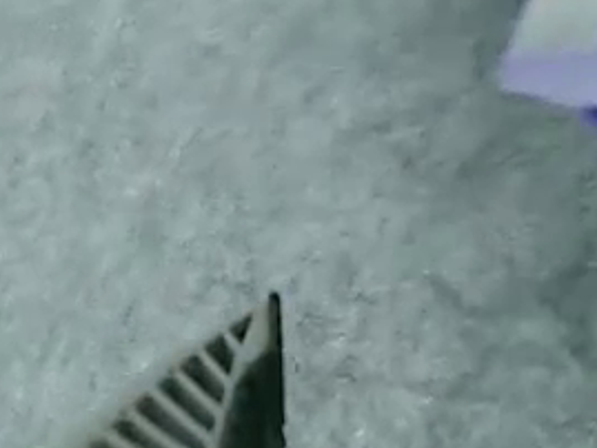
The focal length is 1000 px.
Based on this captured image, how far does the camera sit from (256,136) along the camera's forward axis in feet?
1.171

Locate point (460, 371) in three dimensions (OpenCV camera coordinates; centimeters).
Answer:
(5.1, 4.6, 31.6)

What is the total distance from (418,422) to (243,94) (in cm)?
13.0

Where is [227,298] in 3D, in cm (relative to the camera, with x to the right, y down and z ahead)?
(-2.5, 2.6, 35.7)

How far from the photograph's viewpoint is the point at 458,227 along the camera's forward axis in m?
0.319

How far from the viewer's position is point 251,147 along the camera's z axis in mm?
358

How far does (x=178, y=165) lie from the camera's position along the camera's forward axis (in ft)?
1.218

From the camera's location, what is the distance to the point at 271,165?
1.159 ft

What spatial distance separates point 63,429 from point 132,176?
9.8 centimetres

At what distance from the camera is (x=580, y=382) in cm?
29.8

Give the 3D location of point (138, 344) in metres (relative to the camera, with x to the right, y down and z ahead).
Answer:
(-0.058, 0.044, 0.373)

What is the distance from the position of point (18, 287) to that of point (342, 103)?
0.152 metres

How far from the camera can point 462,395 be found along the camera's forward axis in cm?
31.5

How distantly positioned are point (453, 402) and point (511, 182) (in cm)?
7.1

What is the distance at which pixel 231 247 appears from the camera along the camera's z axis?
14.10 inches

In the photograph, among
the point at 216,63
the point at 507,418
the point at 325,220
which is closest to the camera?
the point at 507,418

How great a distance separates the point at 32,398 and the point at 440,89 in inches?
7.72

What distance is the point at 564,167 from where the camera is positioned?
305mm

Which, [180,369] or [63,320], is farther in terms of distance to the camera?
[63,320]

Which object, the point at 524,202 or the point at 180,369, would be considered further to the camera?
the point at 524,202

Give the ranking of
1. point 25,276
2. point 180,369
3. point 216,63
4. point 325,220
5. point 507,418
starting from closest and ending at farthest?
point 180,369 < point 507,418 < point 325,220 < point 216,63 < point 25,276

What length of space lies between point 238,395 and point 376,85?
240 millimetres

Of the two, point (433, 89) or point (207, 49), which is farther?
point (207, 49)
